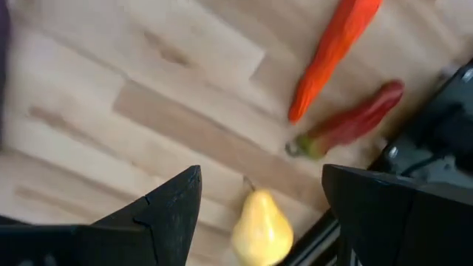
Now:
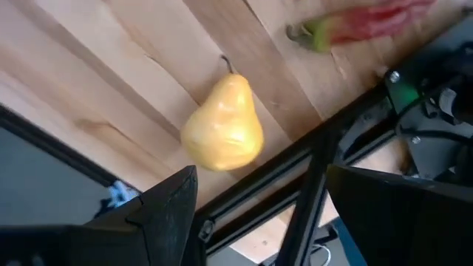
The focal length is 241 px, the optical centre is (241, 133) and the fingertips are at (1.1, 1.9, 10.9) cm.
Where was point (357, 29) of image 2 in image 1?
[341, 137]
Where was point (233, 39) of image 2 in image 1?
[248, 164]
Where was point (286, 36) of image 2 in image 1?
[287, 153]
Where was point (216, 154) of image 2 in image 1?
[260, 257]
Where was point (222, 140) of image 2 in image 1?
[261, 246]
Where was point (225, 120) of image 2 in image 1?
[258, 230]
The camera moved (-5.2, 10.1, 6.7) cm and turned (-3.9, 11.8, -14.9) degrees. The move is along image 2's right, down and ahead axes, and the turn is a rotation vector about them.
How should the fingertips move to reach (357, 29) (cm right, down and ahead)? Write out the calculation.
Same point in image 1: (341, 137)
Lens distortion: small
With the camera's turn undone = (341, 137) rotated by (3.9, -11.8, 14.9) degrees = (285, 139)
Shift in y = 139 - 29 = 110 px
Pixels from centre = 139 - 133 = 6 px
Depth = (focal length * move down - pixels from centre * move ahead) / shift = (241 * 10.1 - 6 * 6.7) / 110 = (2434.1 - 40.2) / 110 = 2393.9 / 110 = 21.8 cm
Right of the camera: about 10.6 cm
Down from the camera: about -9.5 cm
From the fingertips = (right, down, depth) - fingertips = (10.6, -9.5, 21.8) - (1.1, 1.9, 10.9) = (9.5, -11.4, 10.9) cm
If I closed now, would that point be between the fingertips? no
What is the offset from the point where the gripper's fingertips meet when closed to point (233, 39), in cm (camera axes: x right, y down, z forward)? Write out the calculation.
Same point in image 1: (248, 164)
Lens distortion: small
With the camera's turn undone = (248, 164) rotated by (3.9, -11.8, 14.9) degrees = (192, 142)
Shift in y = 142 - 39 = 103 px
Pixels from centre = 142 - 133 = 9 px
Depth = (focal length * move down - pixels from centre * move ahead) / shift = (241 * 10.1 - 9 * 6.7) / 103 = (2434.1 - 60.3) / 103 = 2373.8 / 103 = 23.0 cm
Right of the camera = (x - centre x) * depth / focal length = (233 - 241) * 23.0 / 241 = -0.8 cm
Down from the camera = (y - centre y) * depth / focal length = (39 - 133) * 23.0 / 241 = -9.0 cm
From the fingertips = (right, down, depth) - fingertips = (-0.8, -9.0, 23.0) - (1.1, 1.9, 10.9) = (-1.9, -10.9, 12.1) cm
If I closed now, would that point be between the fingertips? no
